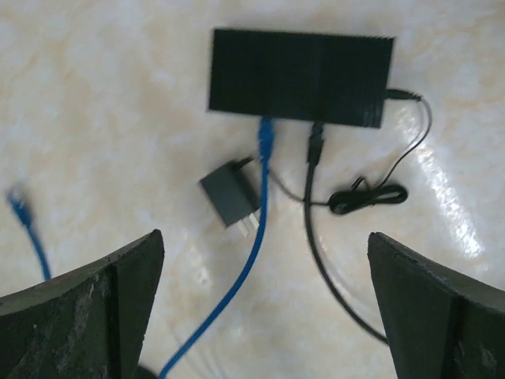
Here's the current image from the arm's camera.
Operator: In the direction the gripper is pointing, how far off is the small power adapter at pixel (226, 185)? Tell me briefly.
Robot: Something like 111 millimetres.
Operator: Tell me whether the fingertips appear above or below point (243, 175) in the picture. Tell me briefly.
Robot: The fingertips appear below point (243, 175) in the picture.
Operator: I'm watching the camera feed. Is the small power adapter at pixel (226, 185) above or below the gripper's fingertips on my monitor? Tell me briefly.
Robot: In the camera image, the small power adapter at pixel (226, 185) is above the gripper's fingertips.
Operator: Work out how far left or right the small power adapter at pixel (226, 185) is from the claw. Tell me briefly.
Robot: About 36 millimetres left.
